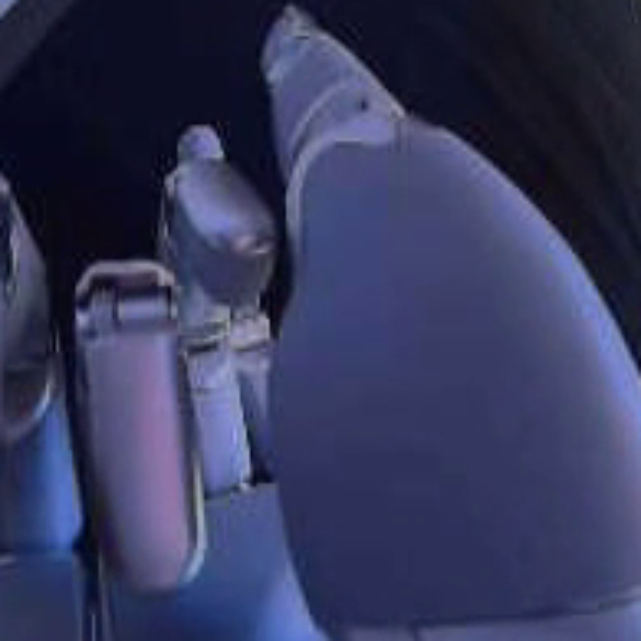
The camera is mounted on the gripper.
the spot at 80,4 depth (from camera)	11 inches
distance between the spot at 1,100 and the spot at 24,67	1 inch
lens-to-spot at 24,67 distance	10 inches
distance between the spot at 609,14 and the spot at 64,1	79 inches
